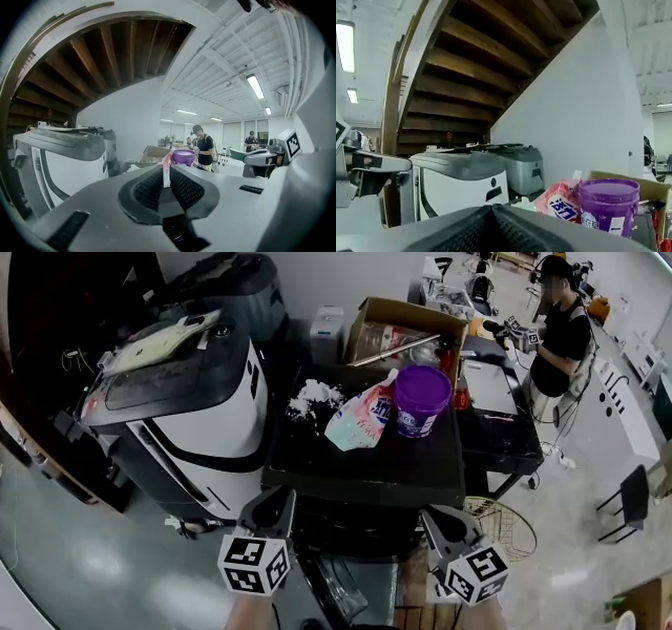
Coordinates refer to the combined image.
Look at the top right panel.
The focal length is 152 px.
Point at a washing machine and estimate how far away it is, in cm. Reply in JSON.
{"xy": [462, 179], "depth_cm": 70.0}
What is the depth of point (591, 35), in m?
1.259
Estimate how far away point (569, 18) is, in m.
1.242
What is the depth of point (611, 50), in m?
1.170
